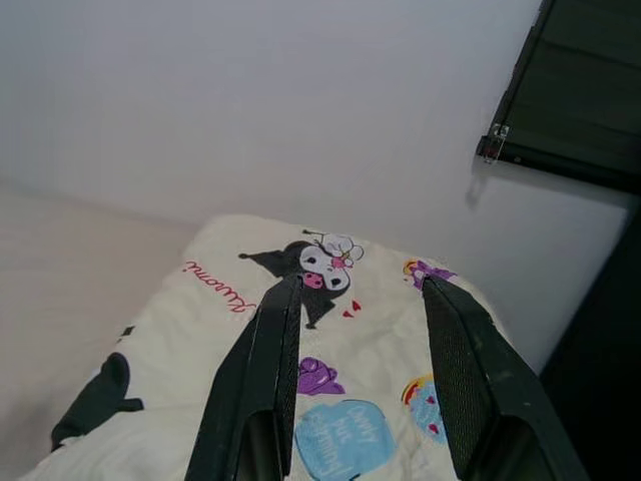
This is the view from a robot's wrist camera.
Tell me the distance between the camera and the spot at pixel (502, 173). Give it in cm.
90.9
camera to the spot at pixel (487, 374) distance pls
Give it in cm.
7.3
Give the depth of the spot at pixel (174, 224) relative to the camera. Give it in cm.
94.7
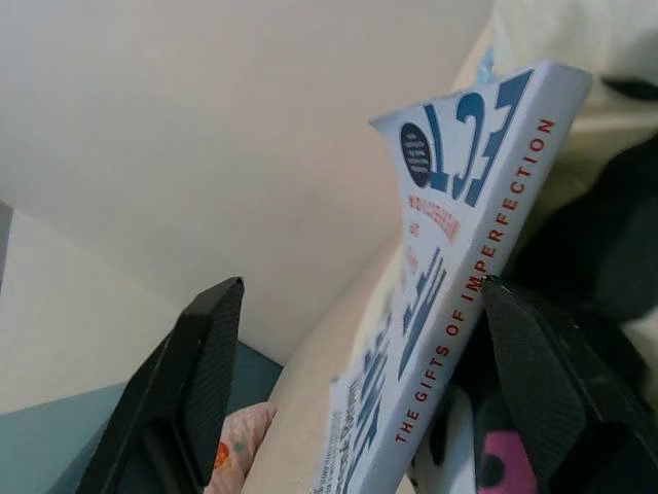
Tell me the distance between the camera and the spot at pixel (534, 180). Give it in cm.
10.1
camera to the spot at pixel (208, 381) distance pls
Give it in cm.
7.9
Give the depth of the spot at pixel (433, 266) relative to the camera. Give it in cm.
13.7
